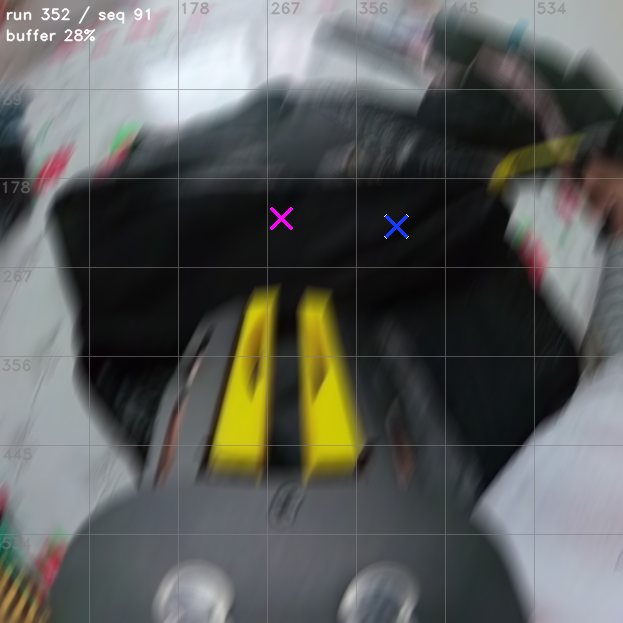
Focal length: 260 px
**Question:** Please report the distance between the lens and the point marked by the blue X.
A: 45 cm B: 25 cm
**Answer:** B

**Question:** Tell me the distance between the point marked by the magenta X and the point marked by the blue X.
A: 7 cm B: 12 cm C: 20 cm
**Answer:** B

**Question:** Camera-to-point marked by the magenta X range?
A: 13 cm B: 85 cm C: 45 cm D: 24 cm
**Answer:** D

